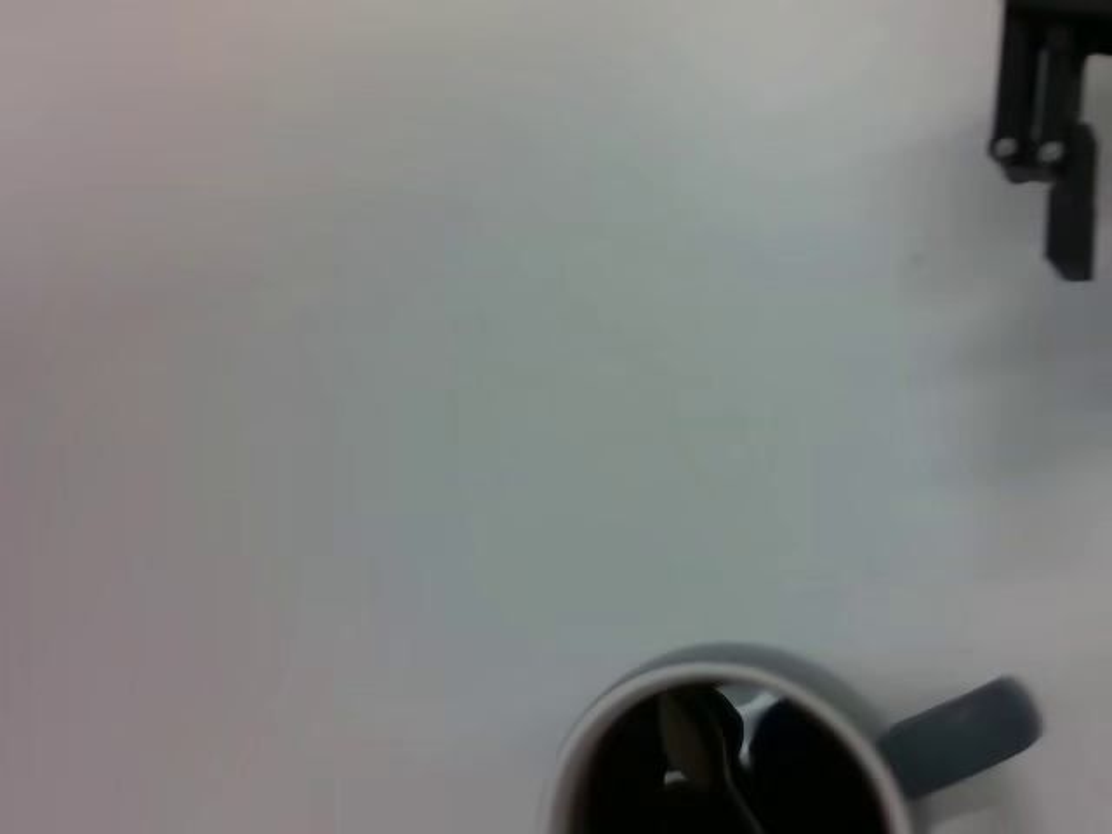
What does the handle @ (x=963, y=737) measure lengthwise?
3.4 centimeters, roughly.

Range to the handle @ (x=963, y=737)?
23.5 centimeters, roughly.

